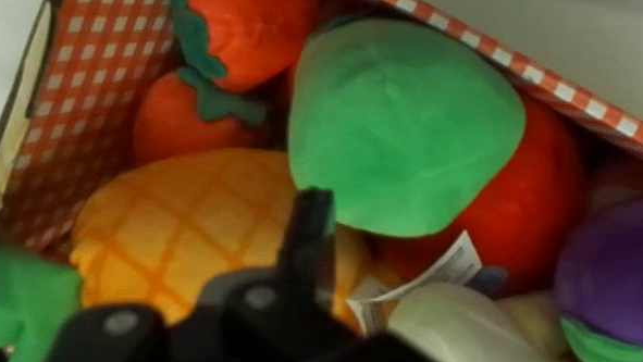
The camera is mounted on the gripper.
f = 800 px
Give the 3D distance separating the surface at (99, 275) and the surface at (234, 153). Use cm. -> About 5.9 centimetres.
How far away does the surface at (189, 333) sit from the point where this was shot, in cm? -> About 11.9 centimetres.
Between the checkered wall seen at (454, 27) and the surface at (498, 92), how far is it, in cm? -> About 2.4 centimetres.
